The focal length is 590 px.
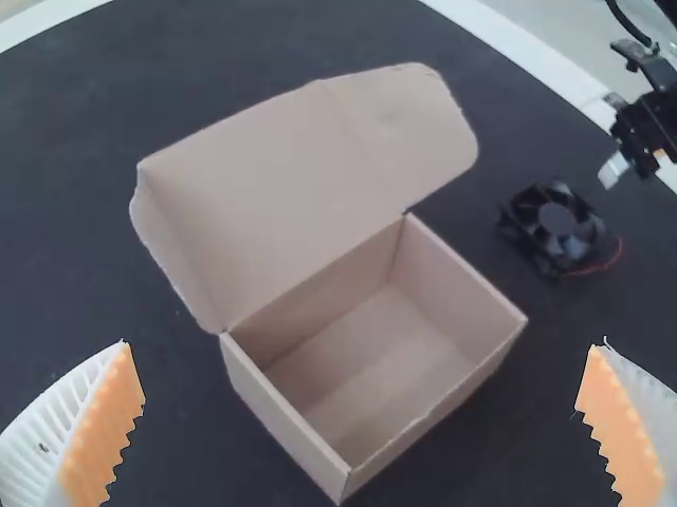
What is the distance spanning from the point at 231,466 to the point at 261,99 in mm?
435

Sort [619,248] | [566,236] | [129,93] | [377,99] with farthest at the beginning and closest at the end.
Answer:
1. [129,93]
2. [619,248]
3. [566,236]
4. [377,99]

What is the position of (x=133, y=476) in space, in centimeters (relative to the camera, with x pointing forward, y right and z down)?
(38.5, -17.6, 16.3)

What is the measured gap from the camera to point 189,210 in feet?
1.227

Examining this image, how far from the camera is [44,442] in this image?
8.9 cm

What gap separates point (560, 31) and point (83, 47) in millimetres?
783

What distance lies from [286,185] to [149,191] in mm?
101

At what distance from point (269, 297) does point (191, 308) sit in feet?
0.335

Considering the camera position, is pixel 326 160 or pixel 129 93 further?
pixel 129 93

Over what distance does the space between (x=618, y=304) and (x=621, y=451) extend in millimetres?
484

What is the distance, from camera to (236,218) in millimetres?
389

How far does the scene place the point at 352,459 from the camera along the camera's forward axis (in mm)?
418

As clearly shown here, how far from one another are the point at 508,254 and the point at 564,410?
17.1cm

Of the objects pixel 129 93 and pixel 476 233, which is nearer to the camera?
pixel 476 233

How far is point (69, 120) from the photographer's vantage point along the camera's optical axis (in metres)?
0.614

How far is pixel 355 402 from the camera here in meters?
0.447

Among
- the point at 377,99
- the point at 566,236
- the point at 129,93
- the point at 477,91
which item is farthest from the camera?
the point at 477,91

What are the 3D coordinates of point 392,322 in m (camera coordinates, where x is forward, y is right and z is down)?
(0.497, 0.024, 0.050)

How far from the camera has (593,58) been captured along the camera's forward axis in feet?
2.776

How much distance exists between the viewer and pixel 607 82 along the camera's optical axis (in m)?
0.804

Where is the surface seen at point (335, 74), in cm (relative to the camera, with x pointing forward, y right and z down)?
(71.0, -3.7, -24.1)

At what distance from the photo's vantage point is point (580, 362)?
494mm

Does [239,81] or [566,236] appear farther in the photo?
[239,81]
